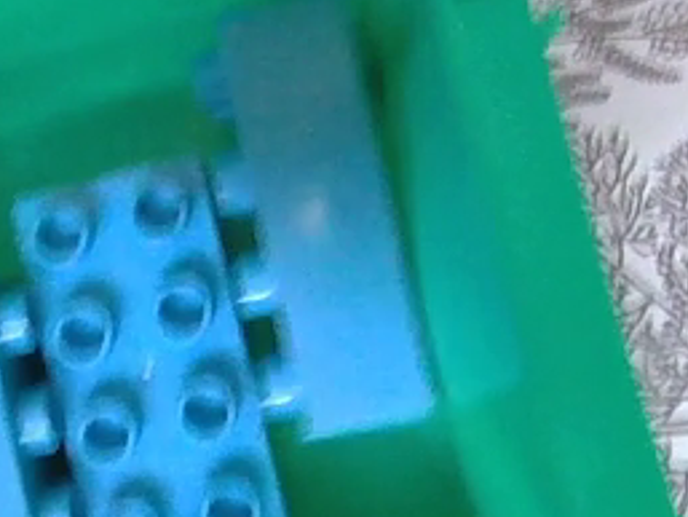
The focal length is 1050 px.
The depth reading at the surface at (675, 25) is 19 centimeters.
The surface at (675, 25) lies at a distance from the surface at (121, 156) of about 10 centimeters.
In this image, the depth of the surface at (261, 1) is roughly 18 centimeters.
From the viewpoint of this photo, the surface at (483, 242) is 12 centimeters away.
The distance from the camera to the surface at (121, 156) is 18 centimeters.
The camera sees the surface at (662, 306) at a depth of 19 centimeters.
